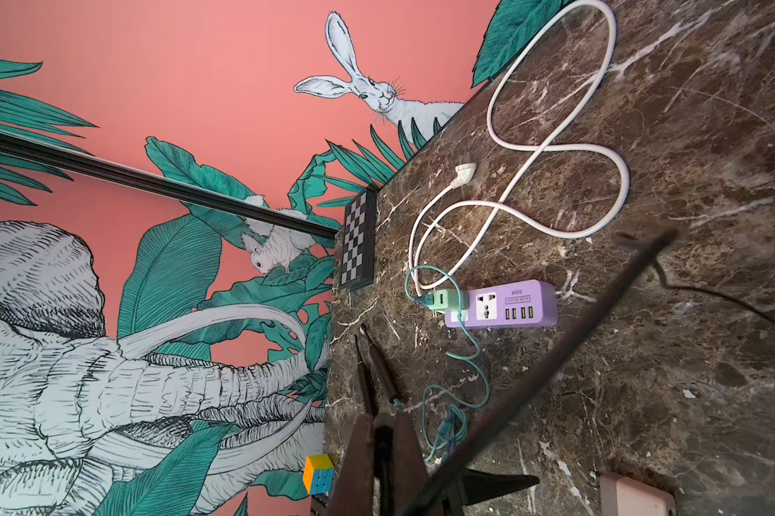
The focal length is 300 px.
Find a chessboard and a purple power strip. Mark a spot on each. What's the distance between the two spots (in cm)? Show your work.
Chessboard: pixel (360, 211), depth ≈ 81.5 cm
Purple power strip: pixel (520, 304), depth ≈ 36.9 cm
Difference in the image plane ≈ 28.1 cm
Depth difference = 81.5 - 36.9 = 44.6 cm
Distance = √(difference in the image plane² + depth difference²) = √(28.1² + 44.6²) = 52.7 cm
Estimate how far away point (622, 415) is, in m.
0.289
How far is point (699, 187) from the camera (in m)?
0.274
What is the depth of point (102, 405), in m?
0.647
